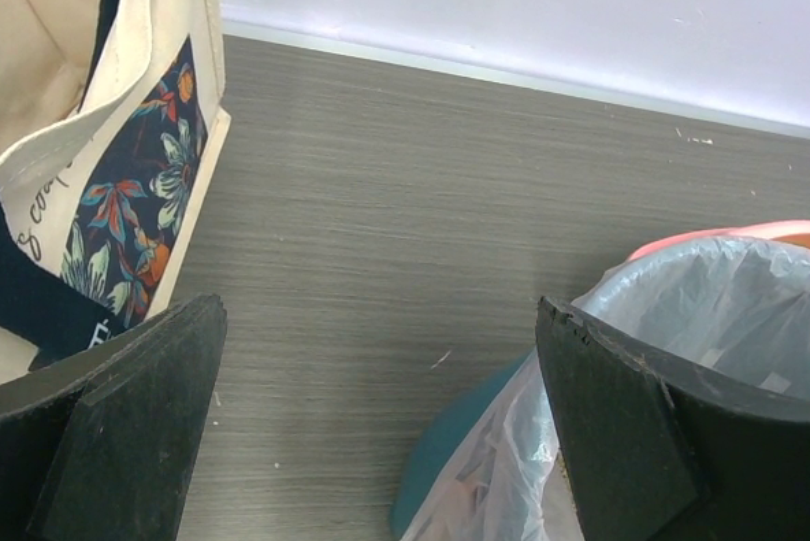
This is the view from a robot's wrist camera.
- Is the gap between the fingertips and the bag at (106, 70) smaller than 4 inches? Reply YES or NO.
= NO.
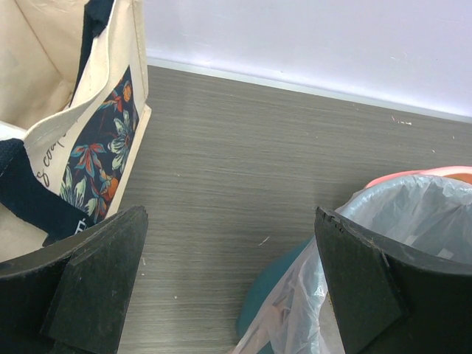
- Is the gap between the fingertips and the bag at (76, 113) smaller than 3 inches? Reply YES or NO.
= NO.
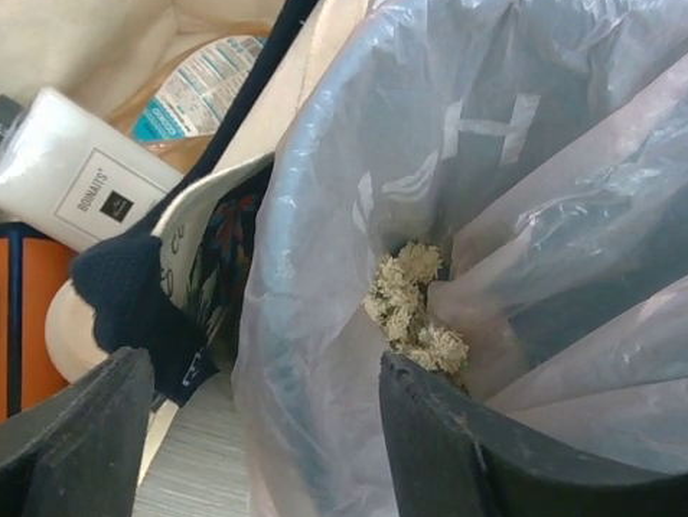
- Is the gap between the fingertips and the white bottle at (68, 175) smaller than 20 inches? Reply YES or NO.
= YES.
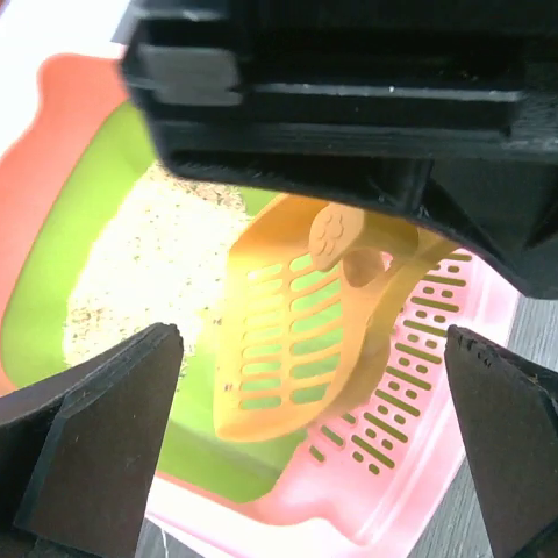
- Is the gap between the fingertips and the litter box at (351, 487) smaller than 2 inches? Reply YES or NO.
= NO.
